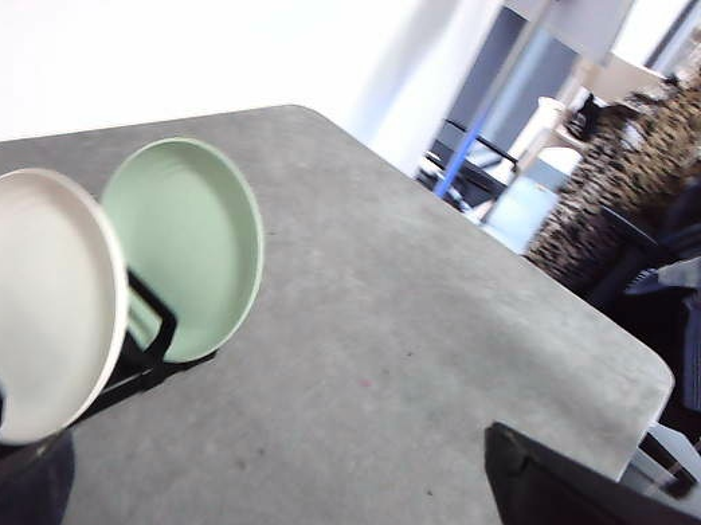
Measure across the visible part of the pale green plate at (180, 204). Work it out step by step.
Actual span ≈ 19.3 cm
Edges: (154, 142), (232, 332)
Span in pixels = √((232 − 154)² + (332 − 142)²) = 205 px
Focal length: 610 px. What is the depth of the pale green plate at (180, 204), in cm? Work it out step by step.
Depth = focal length × actual span / span in pixels = 610 × 19.3 / 205 = 57.4 cm
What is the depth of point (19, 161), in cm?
76.9
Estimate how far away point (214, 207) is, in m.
0.56
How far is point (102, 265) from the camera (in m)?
0.45
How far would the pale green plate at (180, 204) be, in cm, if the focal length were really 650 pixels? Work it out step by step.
Depth = focal length × actual span / span in pixels = 650 × 19.3 / 205 = 61.2 cm
